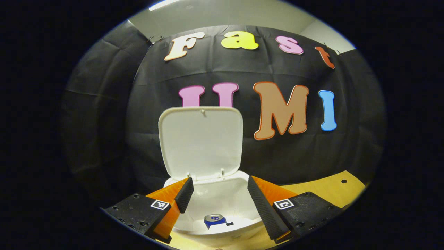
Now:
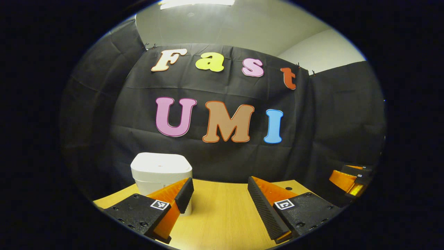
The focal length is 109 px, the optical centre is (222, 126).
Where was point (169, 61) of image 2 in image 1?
[185, 47]
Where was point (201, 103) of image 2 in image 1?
[243, 87]
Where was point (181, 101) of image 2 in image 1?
[215, 88]
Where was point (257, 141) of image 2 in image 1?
[314, 129]
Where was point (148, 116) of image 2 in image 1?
hidden
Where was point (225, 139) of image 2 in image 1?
[282, 131]
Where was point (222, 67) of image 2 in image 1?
[256, 44]
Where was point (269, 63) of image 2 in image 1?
[301, 41]
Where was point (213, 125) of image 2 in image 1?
[266, 115]
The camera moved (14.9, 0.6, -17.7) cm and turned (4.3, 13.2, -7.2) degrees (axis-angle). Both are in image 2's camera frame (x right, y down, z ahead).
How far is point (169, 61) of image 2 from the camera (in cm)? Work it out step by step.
In image 1: (185, 47)
Lens distortion: too large to triangulate
Depth ~ 69.1 cm
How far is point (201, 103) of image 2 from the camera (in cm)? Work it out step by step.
In image 1: (243, 87)
Lens distortion: too large to triangulate
Depth ~ 68.3 cm
